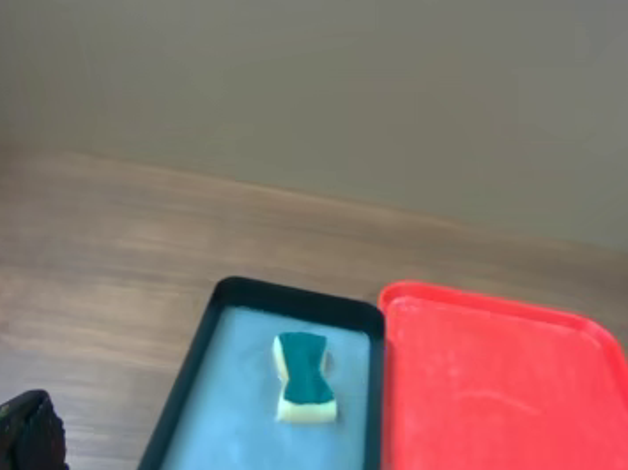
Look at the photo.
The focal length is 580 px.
**Question:** Which is the more faraway one, the point at 520,371 or the point at 372,207?
**Answer:** the point at 372,207

**Question:** Which is the more faraway one, the point at 600,41 or the point at 243,138?
**Answer:** the point at 243,138

**Question:** Which is the more faraway one, the point at 59,71 or the point at 259,446?
**Answer:** the point at 59,71

**Question:** Report the depth value at the point at 547,186. Answer in cm.
**Answer:** approximately 84.0 cm

**Question:** How far do you reckon the point at 547,186 is from the point at 59,71 (cm)?
**Answer:** approximately 71.8 cm

**Question:** I need the actual distance from the point at 372,207 to the point at 520,371, not the on-screen one. Answer in cm.
**Answer:** approximately 34.1 cm

